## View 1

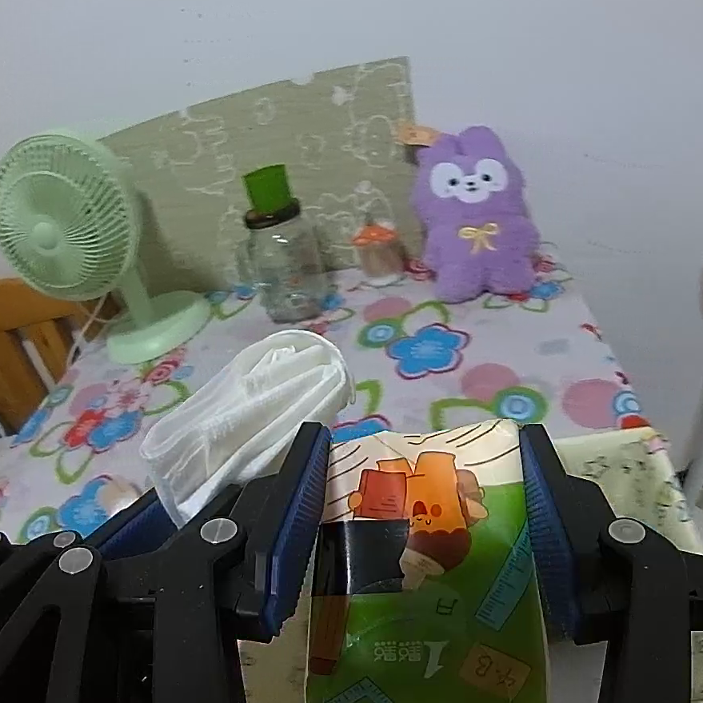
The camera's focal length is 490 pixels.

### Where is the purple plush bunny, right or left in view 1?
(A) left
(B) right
B

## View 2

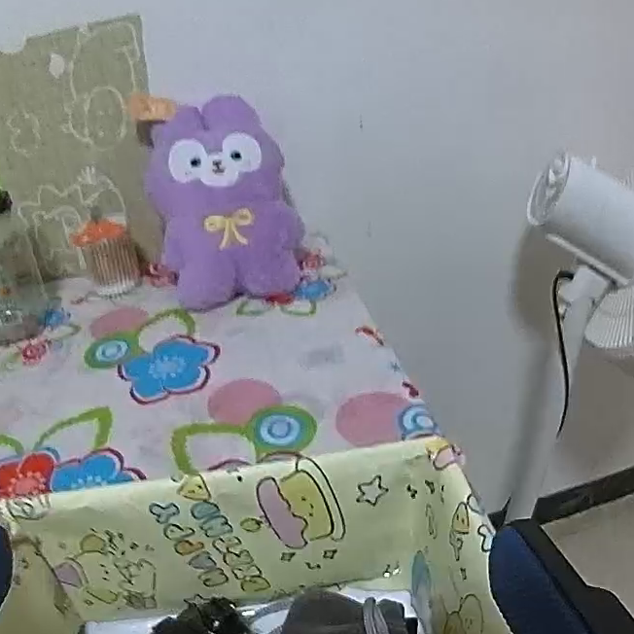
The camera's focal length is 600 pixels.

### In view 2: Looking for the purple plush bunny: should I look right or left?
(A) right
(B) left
B

